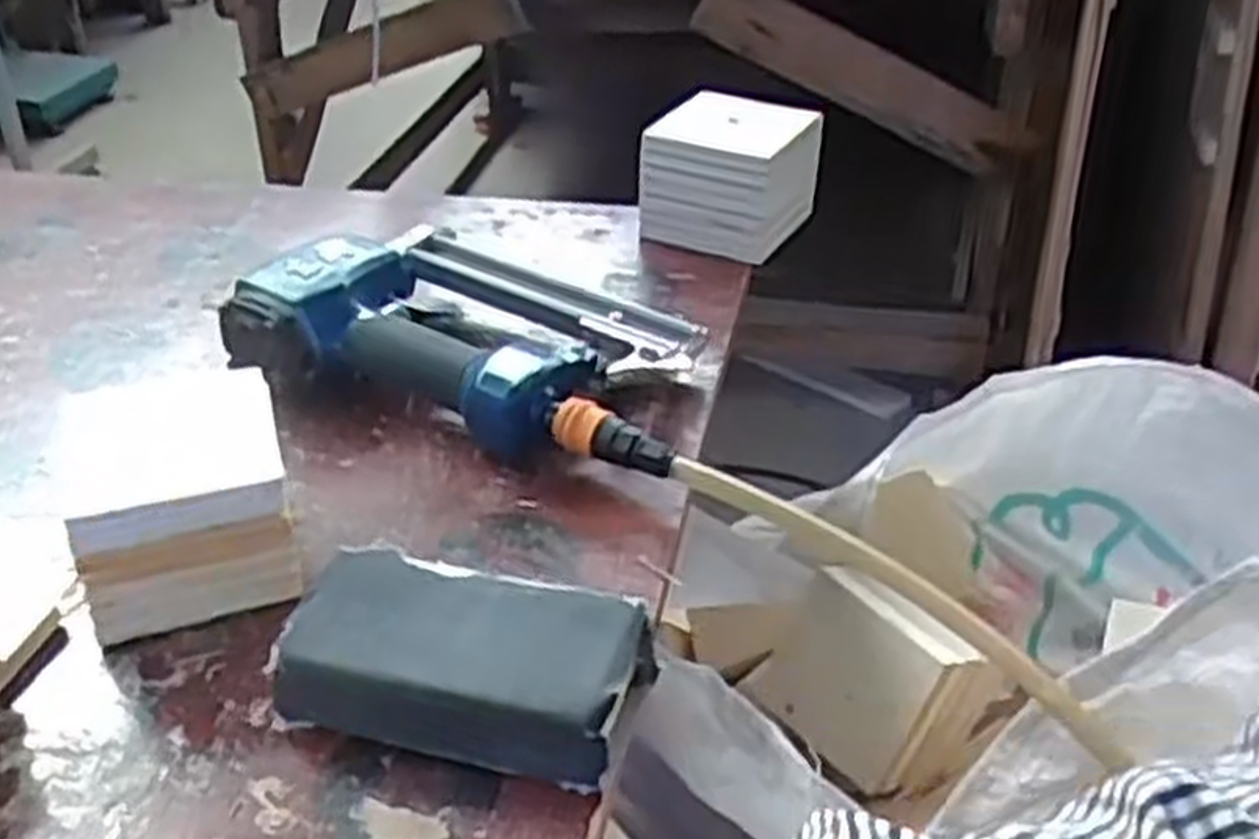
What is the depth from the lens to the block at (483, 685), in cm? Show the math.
Edge pixels: (288, 619), (627, 697)
Physical size parallel to the image plane ≈ 14.1 cm
Apparent size = sqrt((627 - 288)^2 + (697 - 619)^2) = 348 px
Focal length ≈ 1240 px
Depth = focal length * physical size / apparent size = 1240 * 14.1 / 348 = 50.2 cm
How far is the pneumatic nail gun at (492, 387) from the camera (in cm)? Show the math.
Edge pixels: (219, 312), (704, 342)
Physical size parallel to the image plane ≈ 27.1 cm
Apparent size = sqrt((704 - 219)^2 + (342 - 312)^2) = 486 px
Depth = focal length * physical size / apparent size = 1240 * 27.1 / 486 = 69.1 cm
